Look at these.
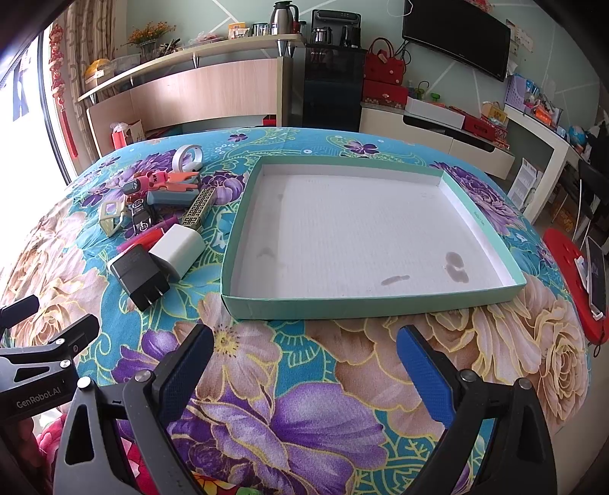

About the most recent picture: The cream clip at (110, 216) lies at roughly two hundred twenty millimetres from the camera.
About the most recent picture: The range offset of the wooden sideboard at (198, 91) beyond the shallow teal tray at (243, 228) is nine hundred millimetres.
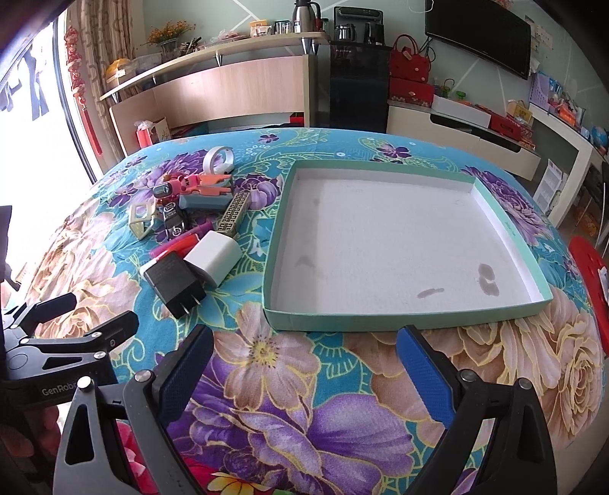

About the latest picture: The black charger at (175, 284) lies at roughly one hundred eighty millimetres from the camera.
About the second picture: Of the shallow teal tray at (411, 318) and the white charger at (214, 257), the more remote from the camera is the white charger.
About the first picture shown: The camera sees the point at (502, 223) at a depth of two hundred seventy-three millimetres.
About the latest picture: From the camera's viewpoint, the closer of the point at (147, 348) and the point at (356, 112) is the point at (147, 348).
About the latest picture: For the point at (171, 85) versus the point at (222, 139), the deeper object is the point at (171, 85).
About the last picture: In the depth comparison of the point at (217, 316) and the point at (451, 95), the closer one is the point at (217, 316).
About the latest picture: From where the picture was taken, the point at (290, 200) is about two hundred eighty-one millimetres away.
